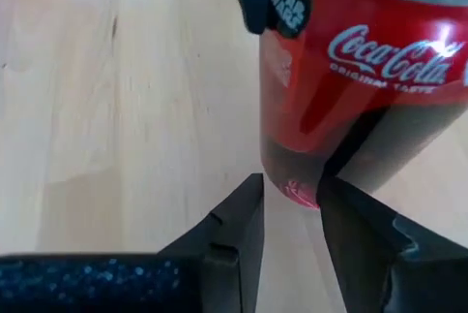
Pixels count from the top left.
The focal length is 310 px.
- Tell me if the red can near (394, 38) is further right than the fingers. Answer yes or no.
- yes
